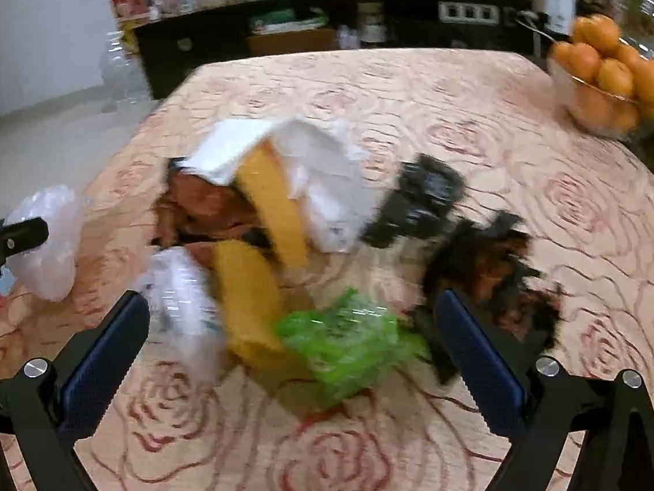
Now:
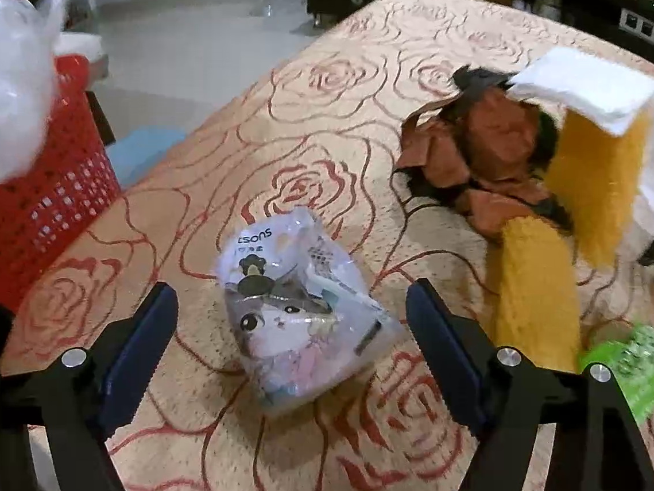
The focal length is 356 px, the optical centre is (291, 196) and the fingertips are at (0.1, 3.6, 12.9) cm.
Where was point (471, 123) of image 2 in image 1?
[178, 199]
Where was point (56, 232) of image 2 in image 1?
out of view
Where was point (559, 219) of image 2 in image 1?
[265, 241]
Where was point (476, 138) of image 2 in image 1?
[185, 208]
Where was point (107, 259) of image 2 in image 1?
out of view
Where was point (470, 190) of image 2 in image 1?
[185, 244]
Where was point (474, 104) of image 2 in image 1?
[171, 187]
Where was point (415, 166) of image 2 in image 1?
[154, 239]
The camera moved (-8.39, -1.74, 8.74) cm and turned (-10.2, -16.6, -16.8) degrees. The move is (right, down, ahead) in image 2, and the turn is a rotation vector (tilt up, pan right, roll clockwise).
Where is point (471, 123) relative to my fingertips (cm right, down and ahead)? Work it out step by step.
Match in image 1: (178, 199)
Lens distortion: too large to triangulate
Estimated depth ≈ 14.6 cm
Right of the camera ≈ 8.3 cm
Down from the camera ≈ -3.3 cm
Offset = (right, down, depth) - fingertips = (8.3, -3.3, 14.6) - (0.1, 3.6, 12.9) = (8.2, -6.9, 1.7) cm
Between the fingers? no
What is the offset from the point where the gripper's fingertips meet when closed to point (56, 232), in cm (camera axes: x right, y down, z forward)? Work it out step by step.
Match in image 1: out of view, so can't triangulate
Estimated depth ≈ 18.1 cm
Right of the camera ≈ -14.3 cm
Down from the camera ≈ 2.2 cm
Offset = (right, down, depth) - fingertips = (-14.3, 2.2, 18.1) - (0.1, 3.6, 12.9) = (-14.4, -1.4, 5.2) cm
Between the fingers? no
